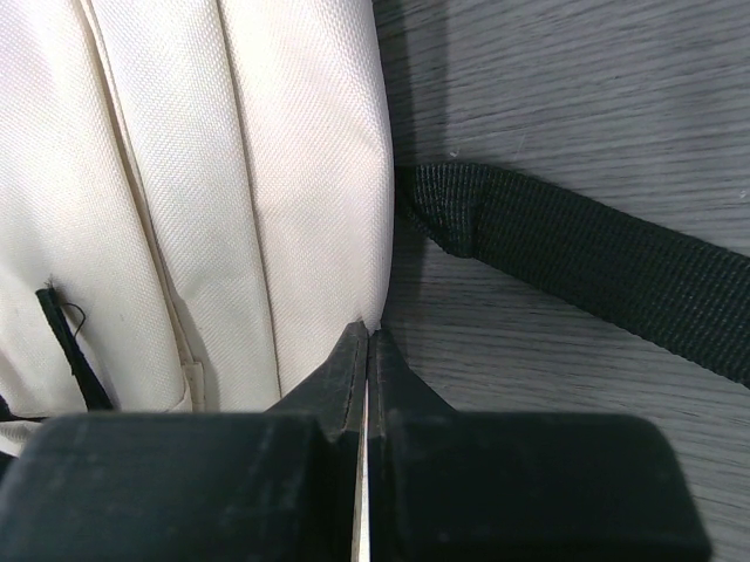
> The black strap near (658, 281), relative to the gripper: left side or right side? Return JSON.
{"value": "right"}
